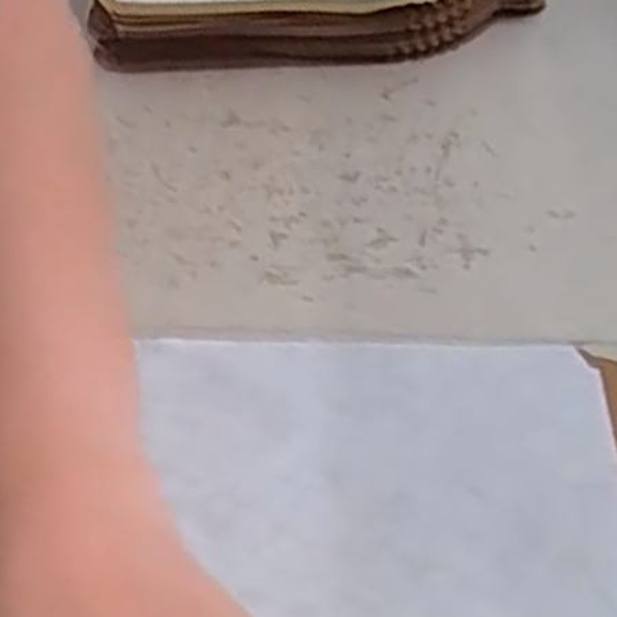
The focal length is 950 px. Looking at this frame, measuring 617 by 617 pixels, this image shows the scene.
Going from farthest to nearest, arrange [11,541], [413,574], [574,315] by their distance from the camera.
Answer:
[574,315] > [413,574] > [11,541]

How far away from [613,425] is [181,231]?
180 mm

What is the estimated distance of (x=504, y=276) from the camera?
39.0cm

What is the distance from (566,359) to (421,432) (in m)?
0.07

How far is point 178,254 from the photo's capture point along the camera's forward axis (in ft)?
1.27

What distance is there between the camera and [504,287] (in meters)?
0.39

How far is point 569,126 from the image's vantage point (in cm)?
45.1

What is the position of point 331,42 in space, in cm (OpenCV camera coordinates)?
(0.9, -12.6, 47.3)

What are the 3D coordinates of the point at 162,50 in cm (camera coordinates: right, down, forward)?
(-7.1, -12.3, 46.4)

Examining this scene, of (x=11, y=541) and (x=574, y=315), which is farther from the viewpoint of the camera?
(x=574, y=315)

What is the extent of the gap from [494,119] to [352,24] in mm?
81

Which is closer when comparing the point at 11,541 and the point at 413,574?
the point at 11,541

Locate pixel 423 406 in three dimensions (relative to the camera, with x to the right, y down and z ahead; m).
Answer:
(0.039, 0.035, 0.340)

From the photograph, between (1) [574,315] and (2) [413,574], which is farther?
(1) [574,315]

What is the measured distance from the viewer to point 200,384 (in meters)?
0.34

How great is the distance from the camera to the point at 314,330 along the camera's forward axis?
0.36 meters

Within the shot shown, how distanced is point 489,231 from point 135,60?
0.19m

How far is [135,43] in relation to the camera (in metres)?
0.46

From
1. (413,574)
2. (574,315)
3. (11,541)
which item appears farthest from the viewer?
(574,315)

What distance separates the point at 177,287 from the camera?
37.6 centimetres

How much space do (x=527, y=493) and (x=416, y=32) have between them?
9.55 inches

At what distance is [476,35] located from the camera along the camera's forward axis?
49.6 centimetres

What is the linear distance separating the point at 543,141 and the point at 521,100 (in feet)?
0.10
